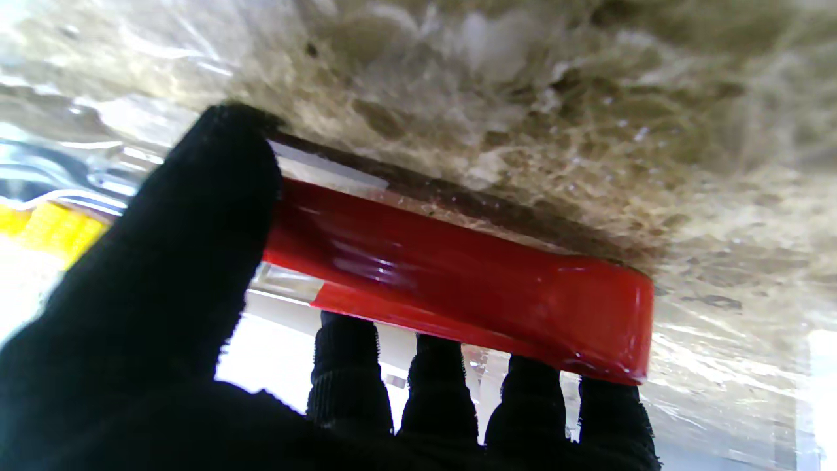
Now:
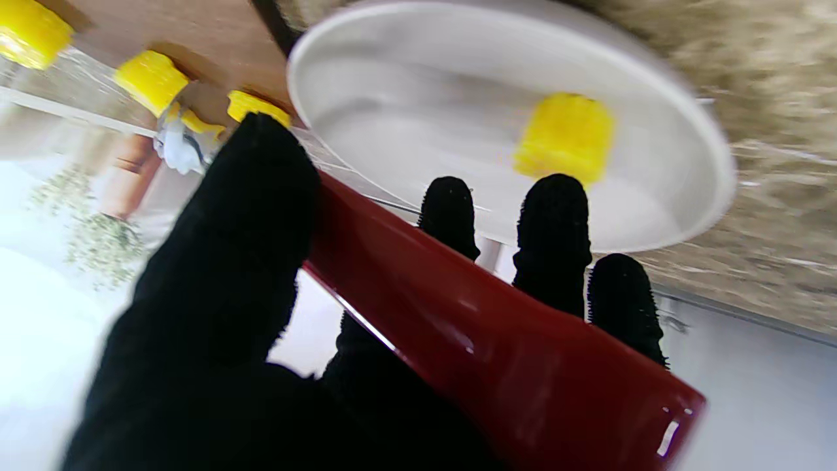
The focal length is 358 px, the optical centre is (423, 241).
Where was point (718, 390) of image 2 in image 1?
out of view
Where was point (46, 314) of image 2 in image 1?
out of view
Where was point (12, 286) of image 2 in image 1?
out of view
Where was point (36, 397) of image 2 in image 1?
out of view
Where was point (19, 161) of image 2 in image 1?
out of view
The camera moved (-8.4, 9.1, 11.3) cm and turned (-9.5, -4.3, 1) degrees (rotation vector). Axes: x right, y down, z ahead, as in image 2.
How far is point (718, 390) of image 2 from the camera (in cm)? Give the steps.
Match in image 1: out of view, so can't triangulate
Depth ≈ 45.2 cm
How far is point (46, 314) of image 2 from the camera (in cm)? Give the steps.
Match in image 1: out of view, so can't triangulate
Depth ≈ 59.4 cm
